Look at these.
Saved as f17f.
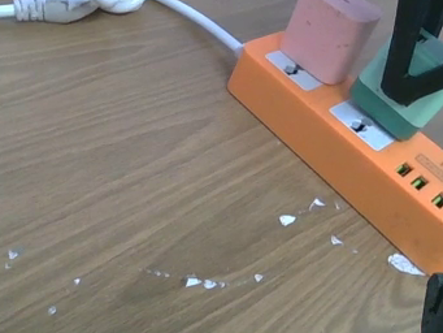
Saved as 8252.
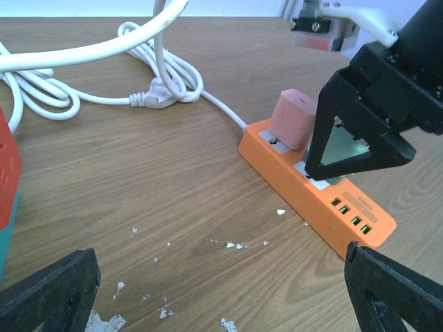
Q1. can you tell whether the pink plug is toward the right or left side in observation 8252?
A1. right

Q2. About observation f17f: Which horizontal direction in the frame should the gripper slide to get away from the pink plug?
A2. left

